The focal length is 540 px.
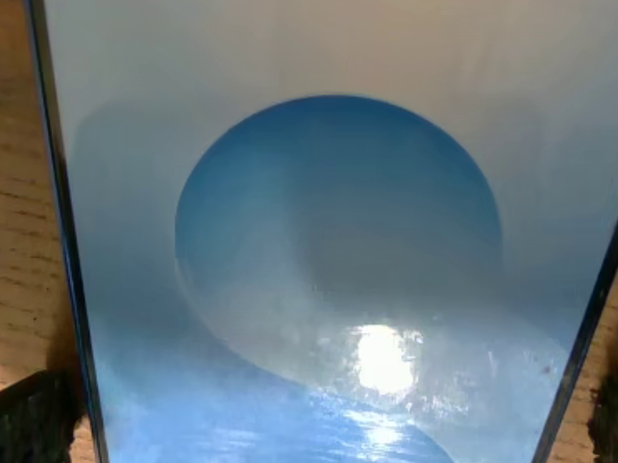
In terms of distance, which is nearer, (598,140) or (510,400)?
(598,140)

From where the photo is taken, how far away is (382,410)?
0.288ft

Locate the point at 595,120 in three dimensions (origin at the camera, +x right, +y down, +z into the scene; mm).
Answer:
(35, -14, 64)

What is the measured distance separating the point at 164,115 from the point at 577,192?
0.176 ft

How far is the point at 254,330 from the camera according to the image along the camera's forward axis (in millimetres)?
82

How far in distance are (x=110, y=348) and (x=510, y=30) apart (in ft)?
0.238

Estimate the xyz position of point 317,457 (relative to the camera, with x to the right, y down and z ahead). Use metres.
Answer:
(0.002, 0.038, 0.093)

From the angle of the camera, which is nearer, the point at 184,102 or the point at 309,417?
the point at 184,102

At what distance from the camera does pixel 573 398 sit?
0.094 m

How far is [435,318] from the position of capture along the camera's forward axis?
0.079 meters

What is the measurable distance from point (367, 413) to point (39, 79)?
0.069 meters

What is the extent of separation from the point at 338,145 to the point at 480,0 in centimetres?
2.3

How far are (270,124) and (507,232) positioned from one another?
0.113ft

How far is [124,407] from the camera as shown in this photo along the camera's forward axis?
9.2cm

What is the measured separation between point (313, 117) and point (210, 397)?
4.9cm

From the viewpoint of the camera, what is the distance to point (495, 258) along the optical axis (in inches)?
2.90

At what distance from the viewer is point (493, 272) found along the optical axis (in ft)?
0.245

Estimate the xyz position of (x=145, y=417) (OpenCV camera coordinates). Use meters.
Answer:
(-0.027, 0.031, 0.092)

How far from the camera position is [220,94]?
0.216 feet

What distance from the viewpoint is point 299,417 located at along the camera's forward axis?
9.0 centimetres

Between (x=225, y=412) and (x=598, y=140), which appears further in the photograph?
(x=225, y=412)
